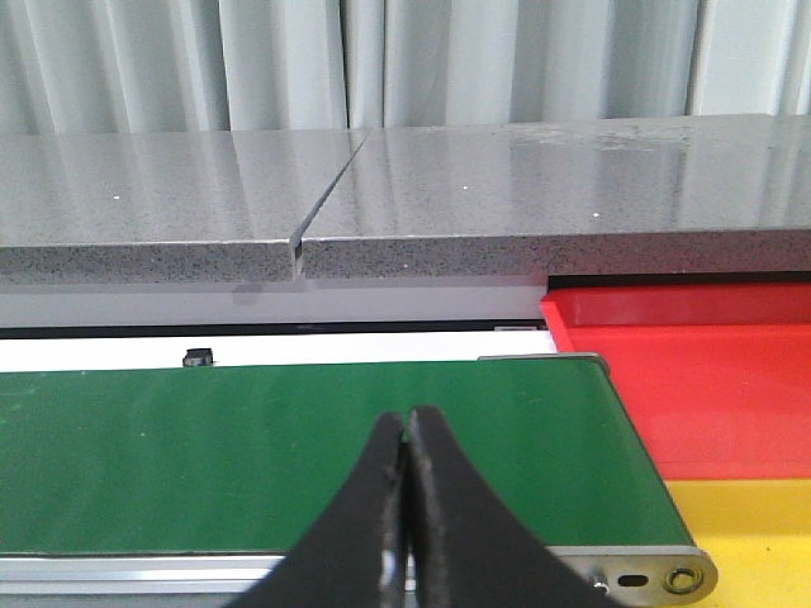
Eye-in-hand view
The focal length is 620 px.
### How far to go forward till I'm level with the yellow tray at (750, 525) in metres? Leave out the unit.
0.175

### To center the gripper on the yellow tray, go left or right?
right

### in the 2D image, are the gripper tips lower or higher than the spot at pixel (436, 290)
lower

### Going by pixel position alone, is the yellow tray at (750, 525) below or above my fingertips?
below

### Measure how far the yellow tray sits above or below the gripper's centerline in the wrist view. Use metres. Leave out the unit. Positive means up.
-0.166

